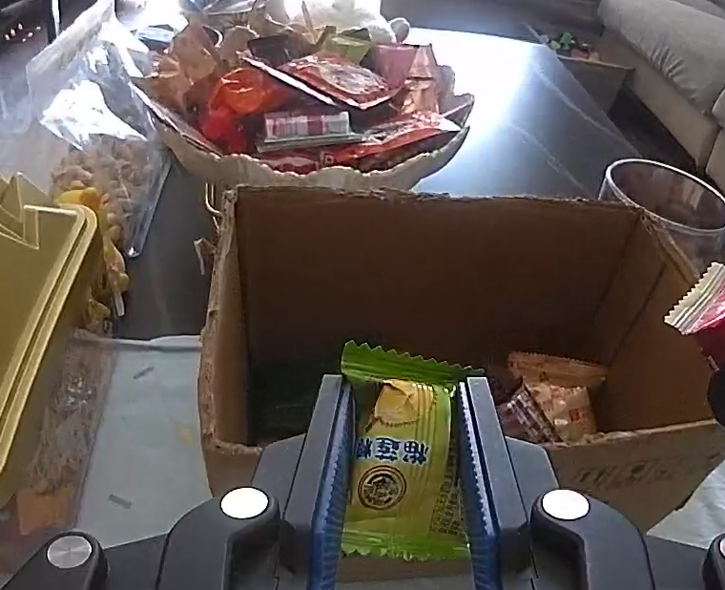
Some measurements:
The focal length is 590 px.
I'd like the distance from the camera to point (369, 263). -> Its depth is about 12.5 in.
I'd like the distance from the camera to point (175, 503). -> Its depth is about 12.4 in.
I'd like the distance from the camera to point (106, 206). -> Its depth is about 16.9 in.
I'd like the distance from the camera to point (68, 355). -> Its depth is about 12.0 in.
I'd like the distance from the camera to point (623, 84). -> Its depth is about 61.0 in.
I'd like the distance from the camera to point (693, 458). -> Its depth is about 8.6 in.
